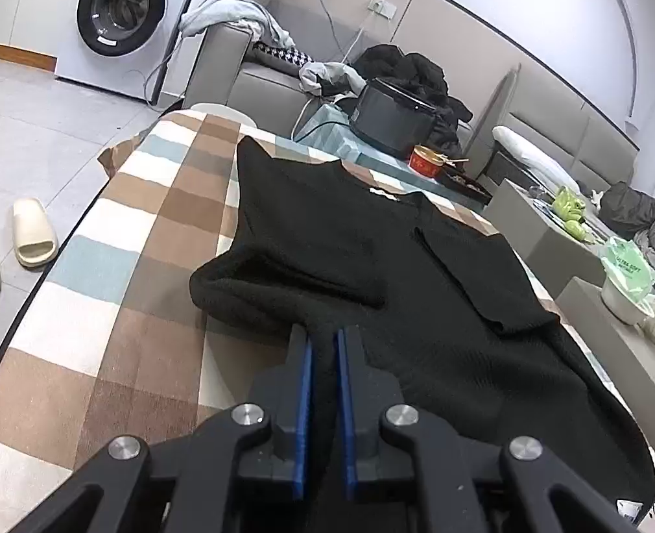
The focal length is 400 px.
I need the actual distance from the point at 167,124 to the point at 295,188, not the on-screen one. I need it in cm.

25.5 centimeters.

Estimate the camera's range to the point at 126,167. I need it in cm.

44.6 centimeters.

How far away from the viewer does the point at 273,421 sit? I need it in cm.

8.3 centimeters.

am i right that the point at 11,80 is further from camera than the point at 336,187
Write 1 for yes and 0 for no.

1

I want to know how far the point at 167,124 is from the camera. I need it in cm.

59.6 centimeters.

